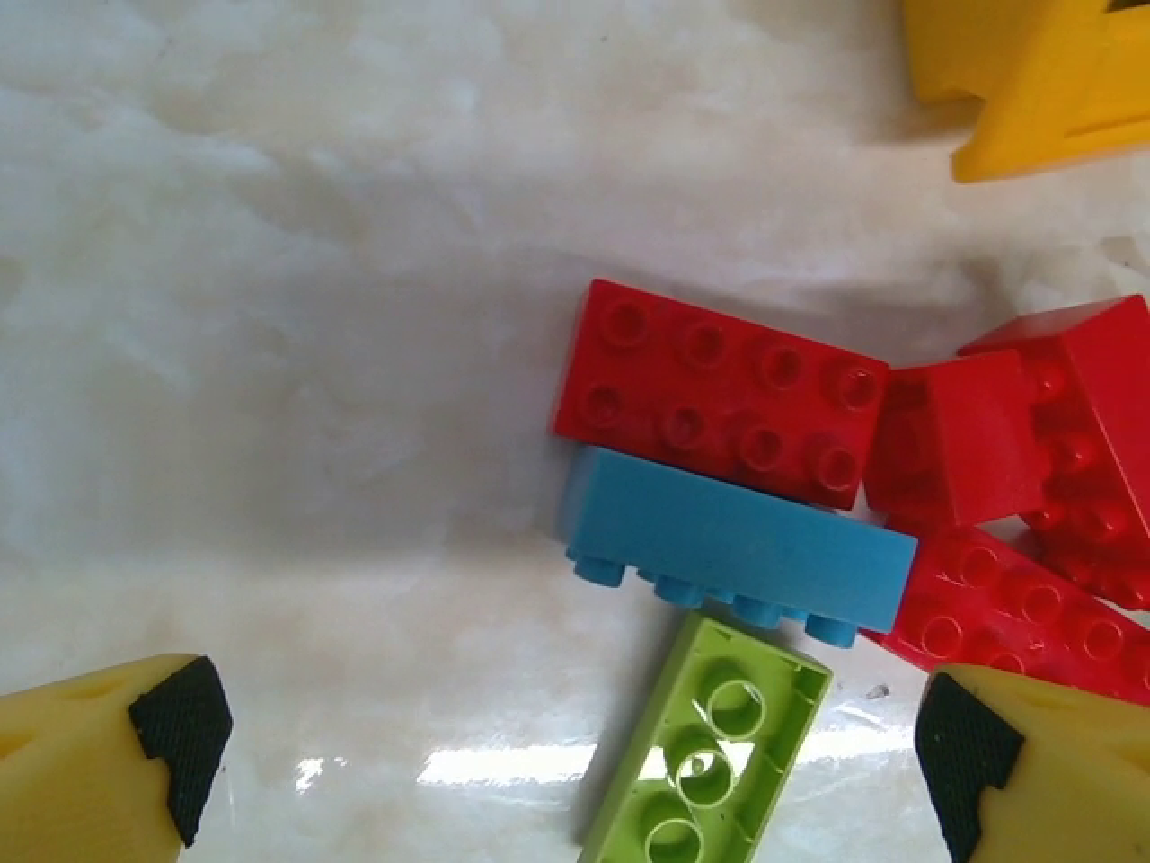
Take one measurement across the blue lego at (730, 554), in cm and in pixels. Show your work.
Real size ≈ 2.1 cm
Opposite edges: (718, 599), (749, 490)
Size in pixels = √((749 − 718)² + (599 − 490)²) = 113 px
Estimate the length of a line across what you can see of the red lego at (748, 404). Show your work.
Real size ≈ 6.3 cm
Opposite edges: (570, 355), (872, 438)
Size in pixels = √((872 − 570)² + (438 − 355)²) = 313 px
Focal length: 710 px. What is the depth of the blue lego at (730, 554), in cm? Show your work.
Distance from the camera = focal length × real size ÷ size in pixels = 710 × 2.1 ÷ 113 = 13.2 cm
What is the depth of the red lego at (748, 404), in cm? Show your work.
Distance from the camera = focal length × real size ÷ size in pixels = 710 × 6.3 ÷ 313 = 14.3 cm
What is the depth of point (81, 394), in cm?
14.6
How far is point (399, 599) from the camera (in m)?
0.15
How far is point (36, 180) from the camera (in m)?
0.14
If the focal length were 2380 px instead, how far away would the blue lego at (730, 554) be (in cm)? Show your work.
Distance from the camera = focal length × real size ÷ size in pixels = 2380 × 2.1 ÷ 113 = 44.2 cm
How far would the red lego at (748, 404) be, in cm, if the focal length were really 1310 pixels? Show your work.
Distance from the camera = focal length × real size ÷ size in pixels = 1310 × 6.3 ÷ 313 = 26.4 cm
